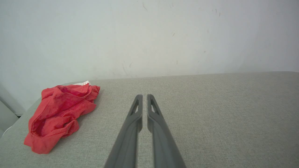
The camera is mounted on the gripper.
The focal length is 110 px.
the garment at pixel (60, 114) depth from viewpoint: 0.245 metres
